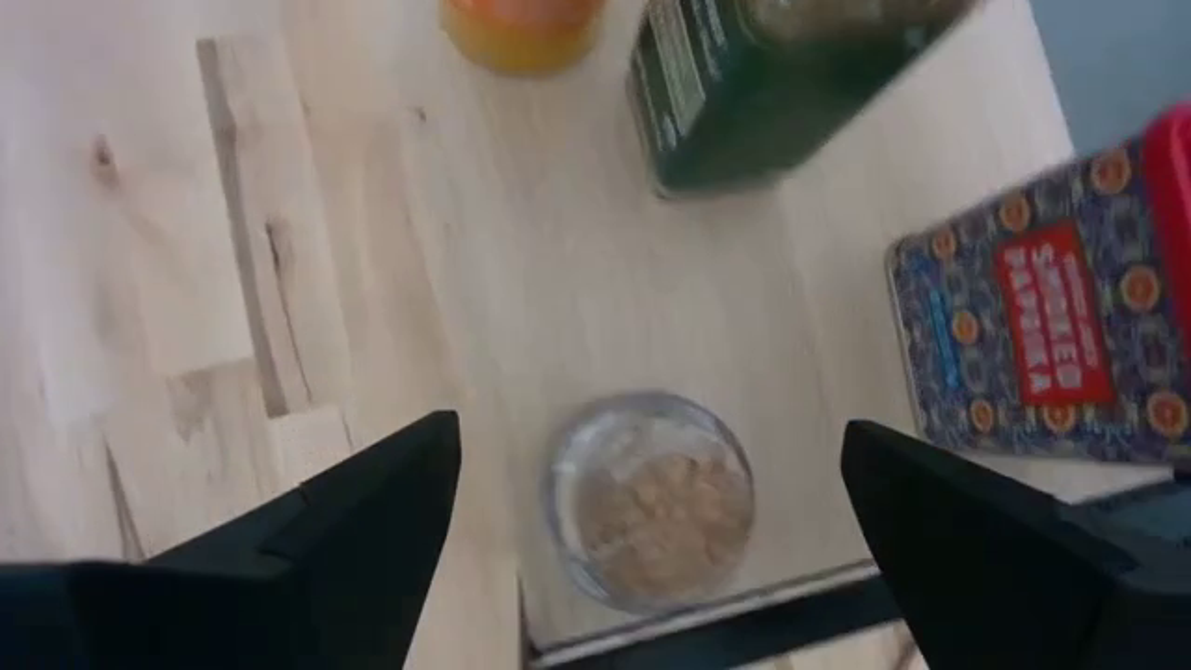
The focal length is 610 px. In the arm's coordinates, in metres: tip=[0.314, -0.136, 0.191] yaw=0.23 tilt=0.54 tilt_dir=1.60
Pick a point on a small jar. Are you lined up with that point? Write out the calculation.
Small jar: pixel (650, 501)
Where the gripper would land: (657, 442)
Gap right in the image ≈ -0.003 m
Gap up in the image ≈ -0.011 m
Image right, in the arm's axes = (cos(yaw), sin(yaw)) = (cos(0.23), sin(0.23)) = (0.974, 0.228)
Image up, in the arm's axes = (-sin(yaw), cos(yaw)) = (-0.228, 0.974)
Move = gap right × image right + gap up × image up = -0.003 × (0.974, 0.228) + (-0.011) × (-0.228, 0.974) = (0.000, -0.011) m
Goal = tip + move = (0.314, -0.136) + (0.000, -0.011) = (0.314, -0.147) m
Distance to move = √(0.000² + (-0.011)²) = 0.011 m
Lined up (within 0.02 m)? 0.011 < 0.02, so yes
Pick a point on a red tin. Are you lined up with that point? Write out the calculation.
Red tin: pixel (1052, 308)
Where the gripper would land: (657, 442)
Gap right in the image ≈ 0.087 m
Gap up in the image ≈ 0.028 m
Image right, in the arm's axes = (cos(yaw), sin(yaw)) = (cos(0.23), sin(0.23)) = (0.974, 0.228)
Image up, in the arm's axes = (-sin(yaw), cos(yaw)) = (-0.228, 0.974)
Move = gap right × image right + gap up × image up = 0.087 × (0.974, 0.228) + 0.028 × (-0.228, 0.974) = (0.078, 0.047) m
Goal = tip + move = (0.314, -0.136) + (0.078, 0.047) = (0.392, -0.089) m
Distance to move = √(0.078² + 0.047²) = 0.091 m
Lined up (within 0.02 m)? 0.091 ≥ 0.02, so no
